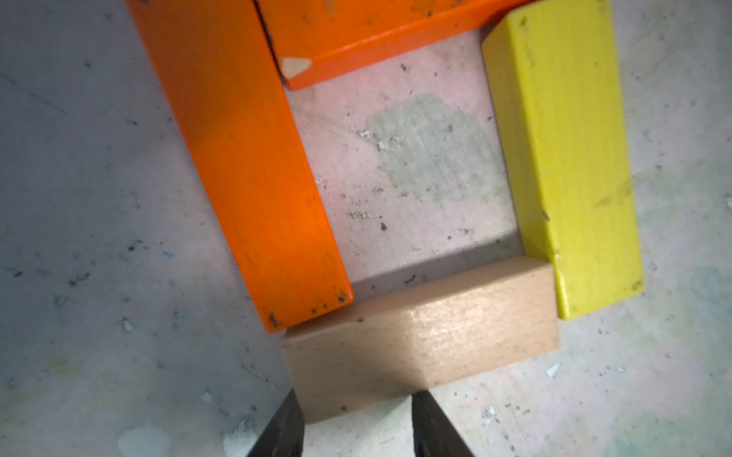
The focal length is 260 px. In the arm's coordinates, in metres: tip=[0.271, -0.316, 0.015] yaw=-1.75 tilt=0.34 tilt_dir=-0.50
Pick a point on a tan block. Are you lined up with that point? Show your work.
Tan block: pixel (420, 345)
Going straight down, the gripper lands at: (357, 390)
Offset right in the picture ≈ 0.018 m
Offset up in the picture ≈ 0.023 m
Picture right, in the arm's axes = (cos(yaw), sin(yaw)) = (cos(-1.75), sin(-1.75)) = (-0.178, -0.984)
Picture up, in the arm's axes = (-sin(yaw), cos(yaw)) = (0.984, -0.178)
Move = offset right × picture right + offset up × picture up = 0.018 × (-0.178, -0.984) + 0.023 × (0.984, -0.178) = (0.019, -0.022) m
Target = tip + move = (0.271, -0.316) + (0.019, -0.022) = (0.290, -0.338) m
Length of the move = √(0.019² + (-0.022)²) = 0.029 m
Lined up (within 0.02 m)? 0.029 ≥ 0.02, so no
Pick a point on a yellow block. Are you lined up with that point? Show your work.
Yellow block: pixel (562, 158)
Going straight down, the gripper lands at: (357, 390)
Offset right in the picture ≈ 0.060 m
Offset up in the picture ≈ 0.076 m
Picture right, in the arm's axes = (cos(yaw), sin(yaw)) = (cos(-1.75), sin(-1.75)) = (-0.178, -0.984)
Picture up, in the arm's axes = (-sin(yaw), cos(yaw)) = (0.984, -0.178)
Move = offset right × picture right + offset up × picture up = 0.060 × (-0.178, -0.984) + 0.076 × (0.984, -0.178) = (0.064, -0.073) m
Target = tip + move = (0.271, -0.316) + (0.064, -0.073) = (0.335, -0.389) m
Length of the move = √(0.064² + (-0.073)²) = 0.097 m
Lined up (within 0.02 m)? 0.097 ≥ 0.02, so no
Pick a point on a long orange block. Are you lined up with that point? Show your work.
Long orange block: pixel (246, 165)
Going straight down, the gripper lands at: (357, 390)
Offset right in the picture ≈ -0.030 m
Offset up in the picture ≈ 0.073 m
Picture right, in the arm's axes = (cos(yaw), sin(yaw)) = (cos(-1.75), sin(-1.75)) = (-0.178, -0.984)
Picture up, in the arm's axes = (-sin(yaw), cos(yaw)) = (0.984, -0.178)
Move = offset right × picture right + offset up × picture up = -0.030 × (-0.178, -0.984) + 0.073 × (0.984, -0.178) = (0.077, 0.017) m
Target = tip + move = (0.271, -0.316) + (0.077, 0.017) = (0.348, -0.299) m
Length of the move = √(0.077² + 0.017²) = 0.079 m
Lined up (within 0.02 m)? 0.079 ≥ 0.02, so no
